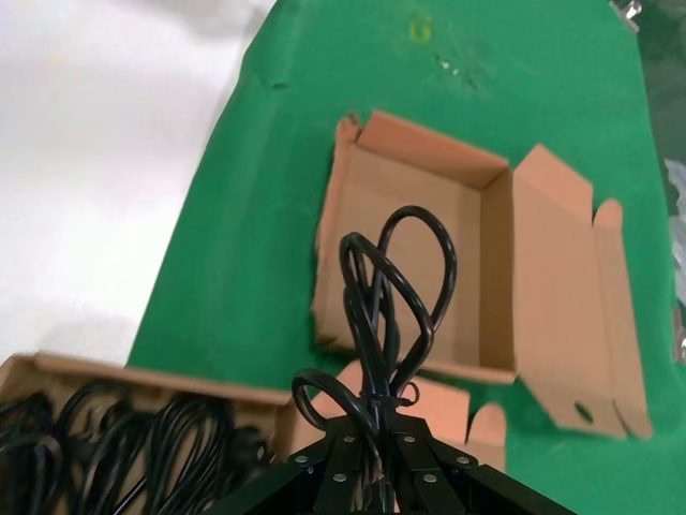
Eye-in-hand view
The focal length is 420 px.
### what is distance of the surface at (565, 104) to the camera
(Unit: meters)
0.641 m

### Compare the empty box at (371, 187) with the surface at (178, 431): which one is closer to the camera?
the surface at (178, 431)

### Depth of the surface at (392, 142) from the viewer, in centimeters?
46.9 cm

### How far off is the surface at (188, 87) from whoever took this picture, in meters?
0.446 m

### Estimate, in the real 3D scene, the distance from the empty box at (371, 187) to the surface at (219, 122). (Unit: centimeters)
17.6 cm

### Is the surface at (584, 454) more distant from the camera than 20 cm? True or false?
true

